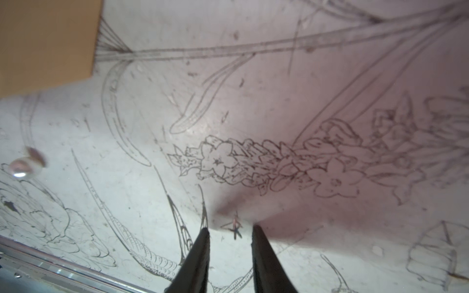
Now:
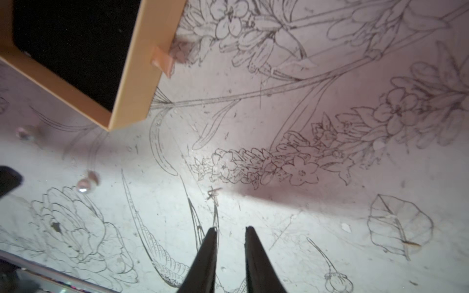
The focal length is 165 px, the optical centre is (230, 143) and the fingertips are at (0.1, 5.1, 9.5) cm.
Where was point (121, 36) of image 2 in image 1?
out of view
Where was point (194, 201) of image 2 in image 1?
[176, 200]
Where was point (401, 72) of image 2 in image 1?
out of view
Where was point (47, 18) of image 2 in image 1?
out of view
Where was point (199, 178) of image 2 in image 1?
[182, 173]
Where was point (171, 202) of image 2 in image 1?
[145, 197]
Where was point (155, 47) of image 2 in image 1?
out of view
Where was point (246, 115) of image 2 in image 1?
[262, 84]
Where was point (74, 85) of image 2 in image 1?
out of view
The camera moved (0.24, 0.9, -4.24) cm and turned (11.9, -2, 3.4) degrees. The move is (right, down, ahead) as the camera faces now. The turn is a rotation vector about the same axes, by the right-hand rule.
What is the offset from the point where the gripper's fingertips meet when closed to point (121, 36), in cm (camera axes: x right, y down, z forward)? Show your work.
Match in image 1: out of view, so can't triangulate
Depth by eye ≈ 8.7 cm
Right of the camera ≈ -5.7 cm
Down from the camera ≈ -5.3 cm
Offset = (right, down, depth) − fingertips = (-5.7, -5.3, 8.7) − (0.1, 5.1, 9.5) = (-5.8, -10.4, -0.8) cm
Between the fingers? no
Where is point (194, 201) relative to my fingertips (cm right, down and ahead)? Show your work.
Match in image 1: (176, 200)
Lens distortion: small
With the camera's turn undone = (176, 200) rotated by (-11.9, 2, -3.4) degrees = (182, 244)
Shift in y = 244 − 201 = 43 px
Pixels from centre = 244 − 143 = 101 px
Depth = (focal length × move down − pixels from centre × move ahead) ÷ shift = (165 × 0.9 − 101 × (-4.24)) ÷ 43 = (148.5 − (-428.24)) ÷ 43 = 576.74 ÷ 43 = 13.4 cm
Right of the camera ≈ -2.9 cm
Down from the camera ≈ 4.4 cm
Offset = (right, down, depth) − fingertips = (-2.9, 4.4, 13.4) − (0.1, 5.1, 9.5) = (-3.0, -0.7, 3.9) cm
Between the fingers? no
